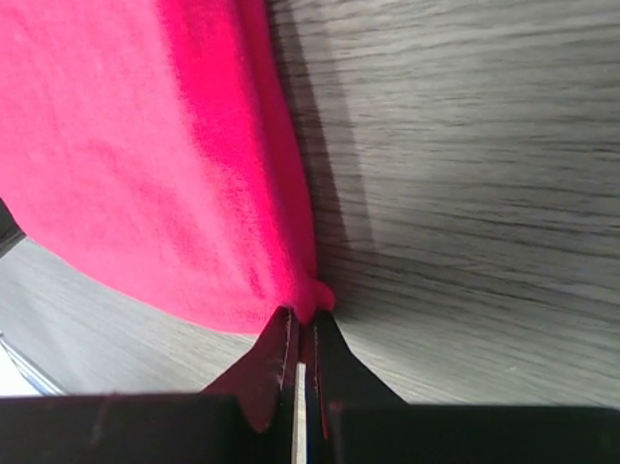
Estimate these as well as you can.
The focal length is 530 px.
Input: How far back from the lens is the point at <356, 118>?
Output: 10.9 cm.
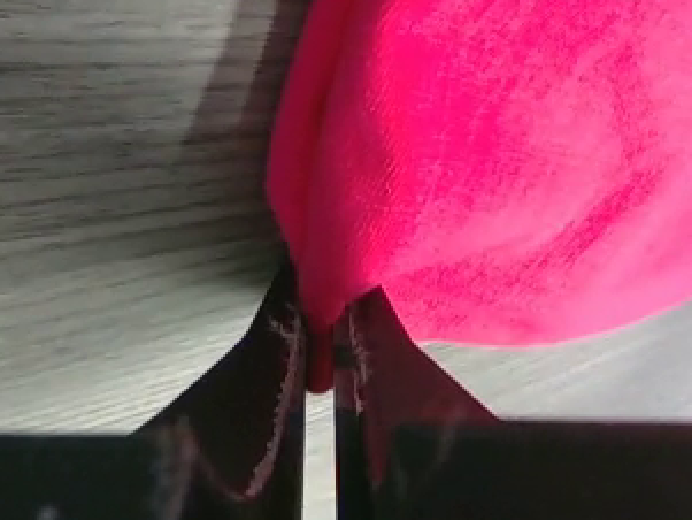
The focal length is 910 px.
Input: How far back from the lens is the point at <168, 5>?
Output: 9.9 cm.
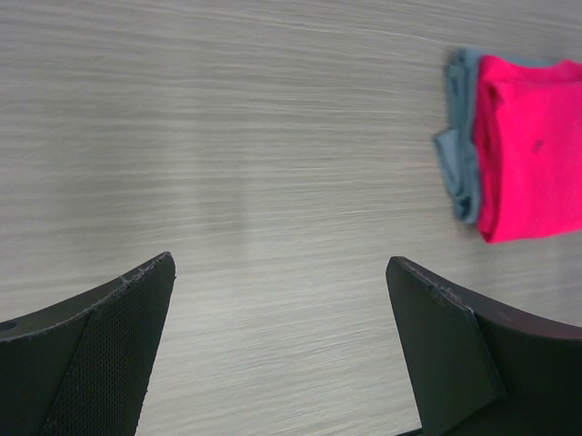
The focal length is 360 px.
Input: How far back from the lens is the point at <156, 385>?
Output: 34.7 cm.
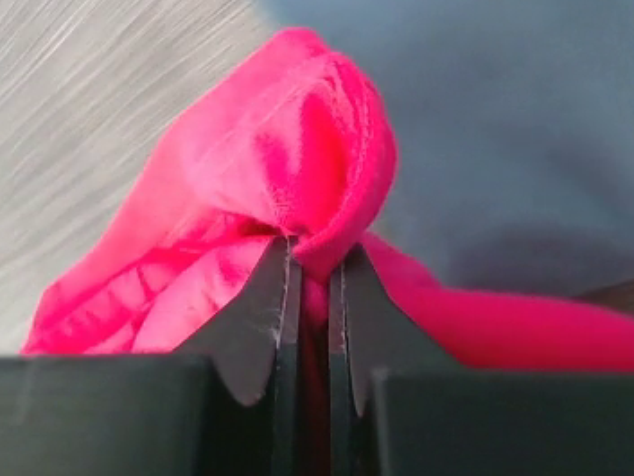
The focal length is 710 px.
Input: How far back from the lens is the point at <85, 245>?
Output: 50.3 cm.
